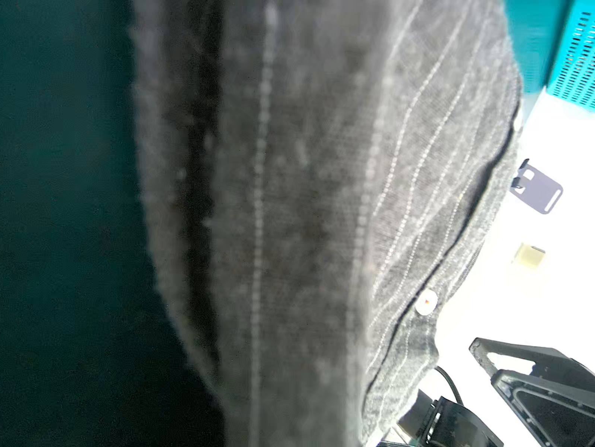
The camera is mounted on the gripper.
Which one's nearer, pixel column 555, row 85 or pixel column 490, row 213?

Pixel column 490, row 213

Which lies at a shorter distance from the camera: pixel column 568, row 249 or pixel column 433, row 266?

Pixel column 433, row 266

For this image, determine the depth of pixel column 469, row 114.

Approximately 0.076 metres

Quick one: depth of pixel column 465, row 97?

Approximately 0.072 metres

